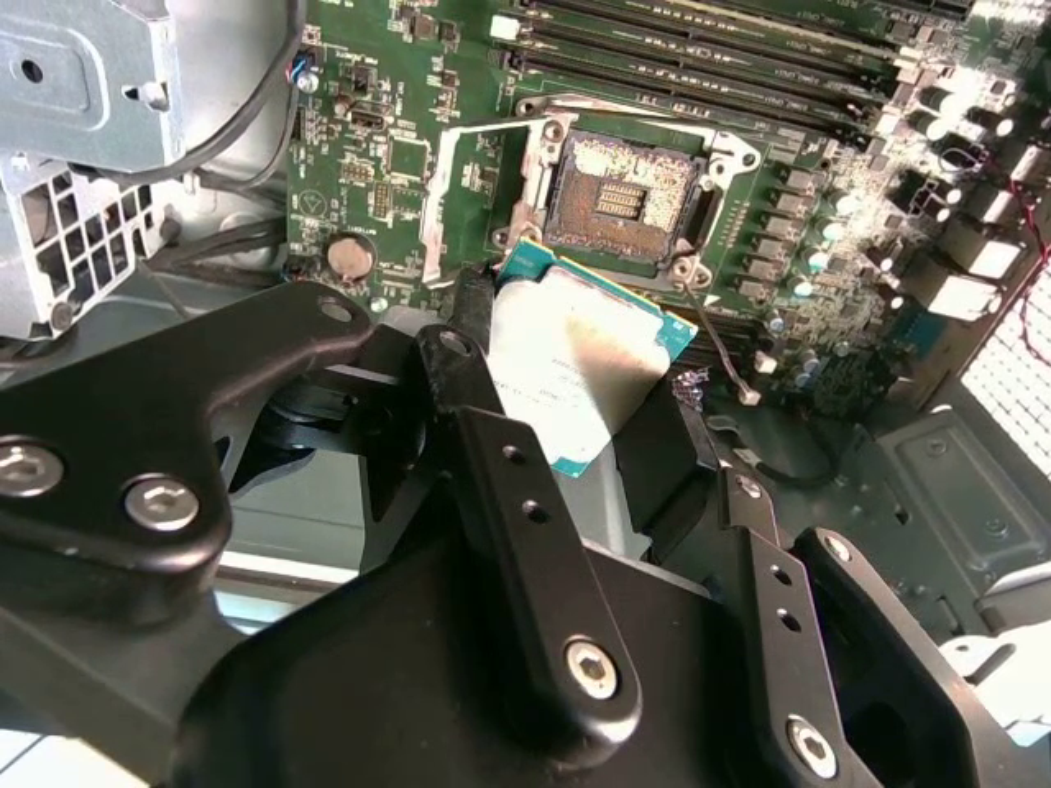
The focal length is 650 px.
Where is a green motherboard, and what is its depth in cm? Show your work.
Pixel: (757, 160)
Opposite edges: (289, 207), (963, 207)
Span in the image = 963 - 289 = 674 px
Physical span ≈ 28.9 cm
Depth = focal length * physical span / span in the image = 650 * 28.9 / 674 = 27.9 cm
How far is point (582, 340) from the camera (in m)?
0.14
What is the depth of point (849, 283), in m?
0.30
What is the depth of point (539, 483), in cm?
8.6
